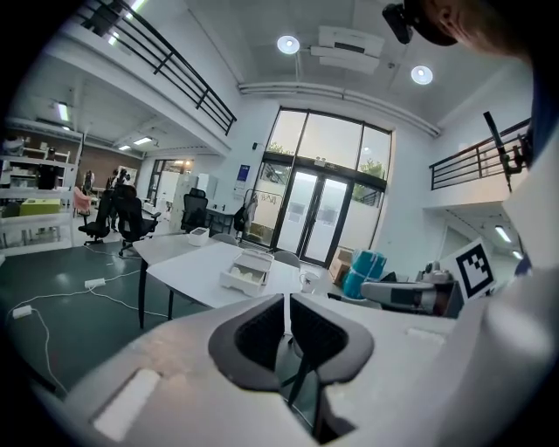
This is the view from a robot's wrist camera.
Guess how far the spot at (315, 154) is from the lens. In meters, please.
3.125 m.

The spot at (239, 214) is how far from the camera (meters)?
3.138 m.

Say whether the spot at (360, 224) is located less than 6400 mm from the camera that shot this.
Yes.

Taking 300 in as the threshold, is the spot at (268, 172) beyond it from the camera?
No.

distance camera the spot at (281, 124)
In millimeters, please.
3283 mm.

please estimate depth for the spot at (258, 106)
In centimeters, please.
312.8 cm.

